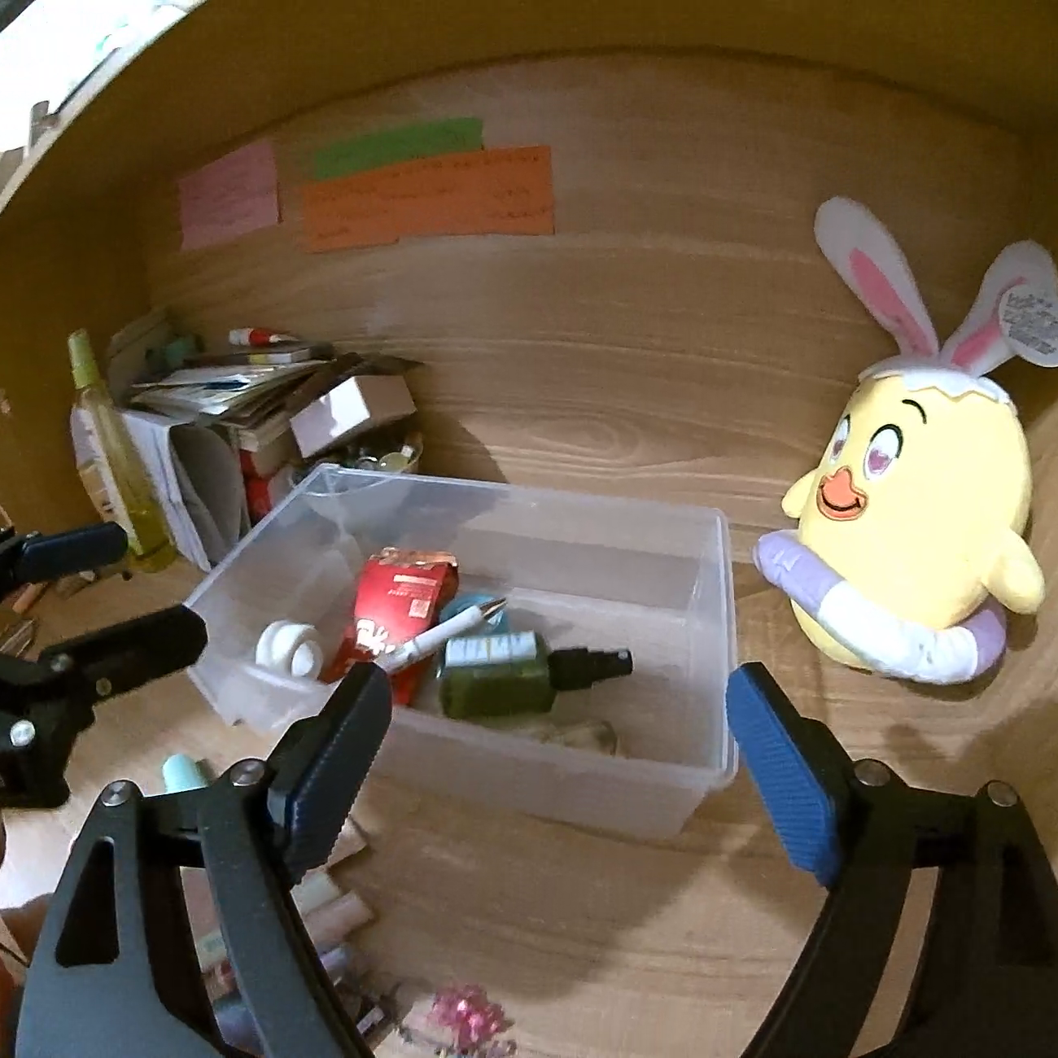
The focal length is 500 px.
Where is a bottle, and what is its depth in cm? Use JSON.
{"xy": [508, 674], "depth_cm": 21.9}
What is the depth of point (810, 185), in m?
0.221
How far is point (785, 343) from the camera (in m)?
0.290
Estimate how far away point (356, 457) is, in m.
0.354
